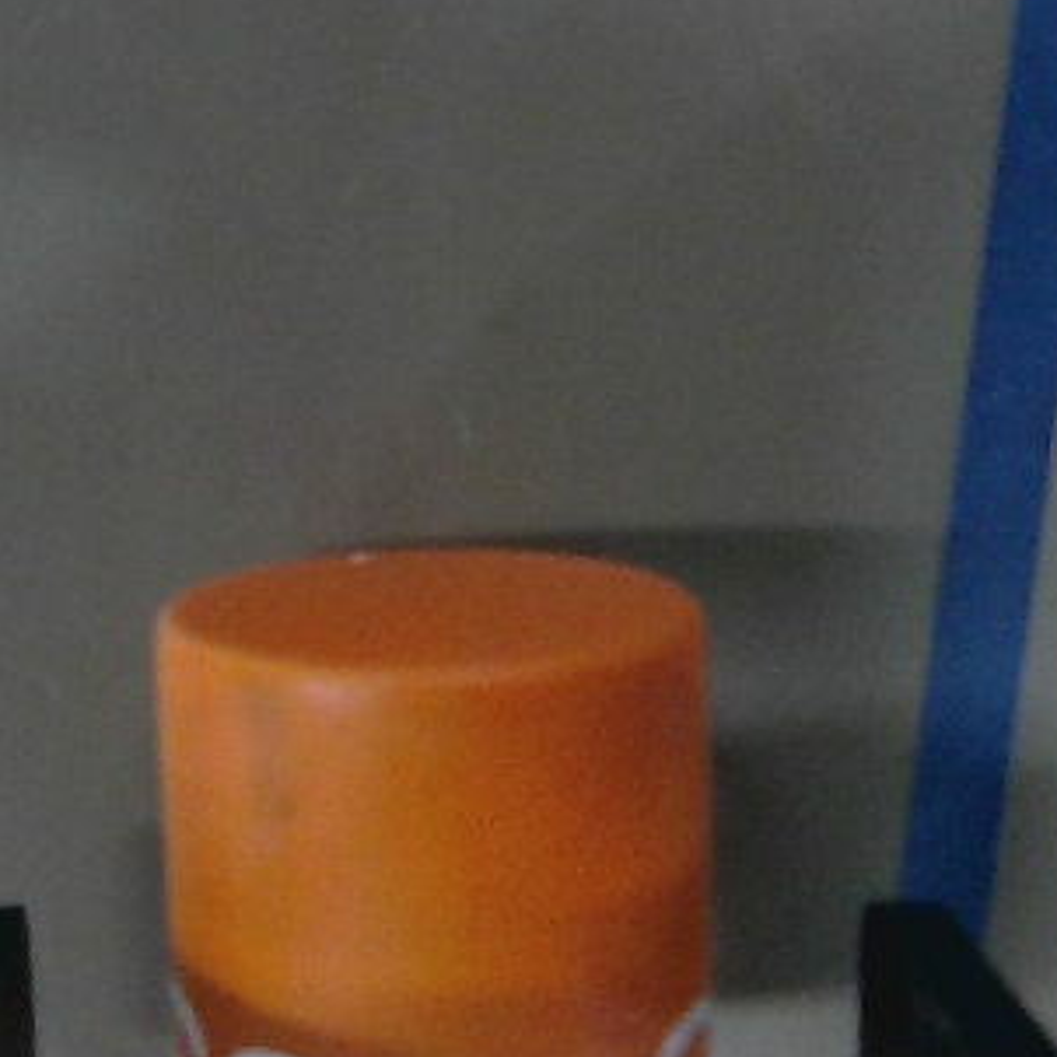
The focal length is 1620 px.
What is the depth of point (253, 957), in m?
0.125
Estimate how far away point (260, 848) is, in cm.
12.4
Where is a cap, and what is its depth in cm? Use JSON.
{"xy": [439, 803], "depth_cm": 11.9}
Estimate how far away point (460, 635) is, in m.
0.129
